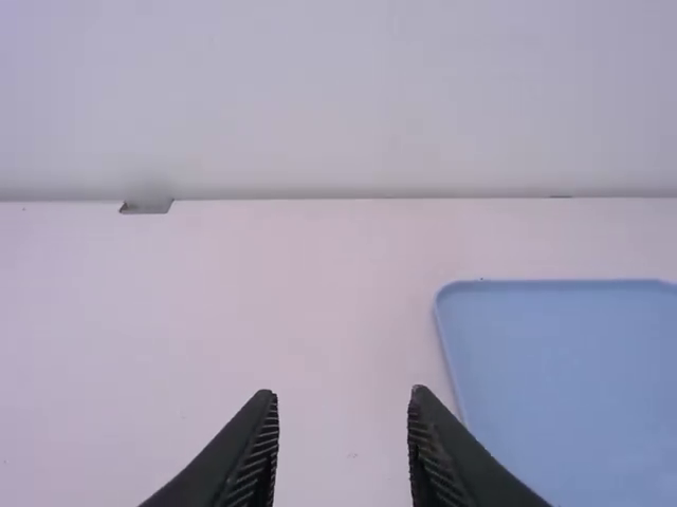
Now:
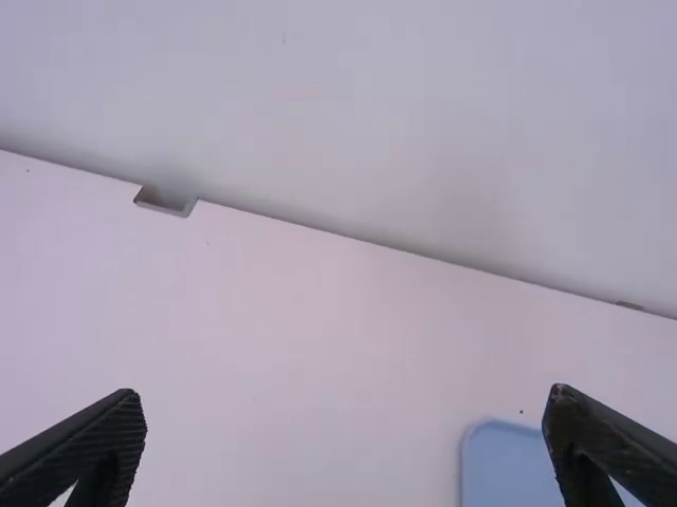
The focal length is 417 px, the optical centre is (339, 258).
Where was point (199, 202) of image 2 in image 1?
[174, 202]
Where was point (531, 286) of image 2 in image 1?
[469, 198]
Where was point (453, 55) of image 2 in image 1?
[333, 13]
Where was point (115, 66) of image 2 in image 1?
[85, 98]
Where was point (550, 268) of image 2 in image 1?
[480, 181]
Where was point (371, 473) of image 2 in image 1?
[360, 341]
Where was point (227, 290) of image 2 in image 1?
[210, 250]
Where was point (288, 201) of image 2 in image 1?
[248, 183]
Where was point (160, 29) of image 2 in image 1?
[114, 56]
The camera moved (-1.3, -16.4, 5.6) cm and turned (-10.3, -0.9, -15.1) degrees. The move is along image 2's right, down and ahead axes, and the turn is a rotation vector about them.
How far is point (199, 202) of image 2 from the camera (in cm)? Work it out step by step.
Match in image 1: (174, 202)
Lens distortion: small
Corrected for the turn = (174, 202) rotated by (10.3, 0.9, 15.1) degrees = (205, 81)
Disparity in y = 81 − 202 = -121 px
Pixels from centre = 81 − 258 = -177 px
Depth = (focal length × move down − pixels from centre × move ahead) / disparity = (417 × (-16.4) − (-177) × 5.6) / (-121) = (-6838.8 − (-991.2)) / (-121) = -5847.6 / (-121) = 48.3 cm
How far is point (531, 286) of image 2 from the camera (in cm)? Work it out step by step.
Match in image 1: (469, 198)
Lens distortion: small
Corrected for the turn = (469, 198) rotated by (10.3, 0.9, 15.1) degrees = (503, 158)
Disparity in y = 158 − 286 = -128 px
Pixels from centre = 158 − 258 = -100 px
Depth = (focal length × move down − pixels from centre × move ahead) / disparity = (417 × (-16.4) − (-100) × 5.6) / (-128) = (-6838.8 − (-560)) / (-128) = -6278.8 / (-128) = 49.1 cm
